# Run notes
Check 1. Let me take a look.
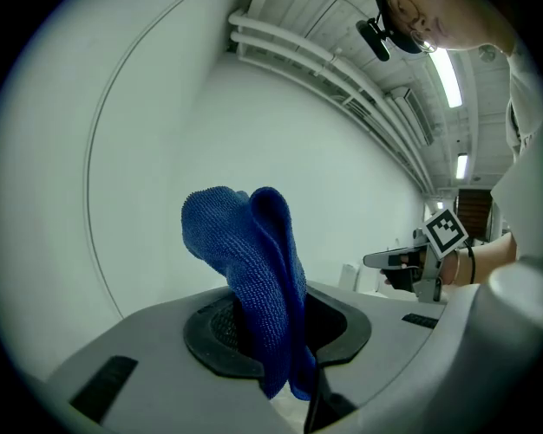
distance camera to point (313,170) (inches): 50.0
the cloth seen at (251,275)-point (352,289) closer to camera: cloth seen at (251,275)
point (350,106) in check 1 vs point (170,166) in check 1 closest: point (170,166) in check 1
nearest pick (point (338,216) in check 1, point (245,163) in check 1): point (245,163) in check 1
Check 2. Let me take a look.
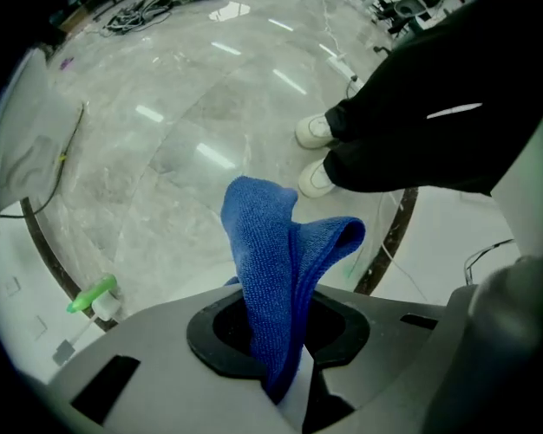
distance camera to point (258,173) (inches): 15.3
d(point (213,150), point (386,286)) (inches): 35.6
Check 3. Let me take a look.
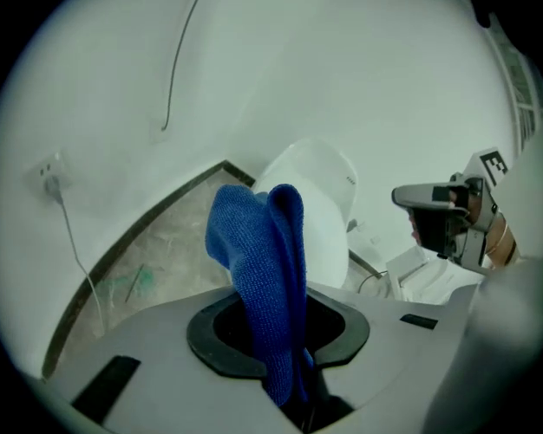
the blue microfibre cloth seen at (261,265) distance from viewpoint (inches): 3.1
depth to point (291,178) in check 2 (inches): 16.4
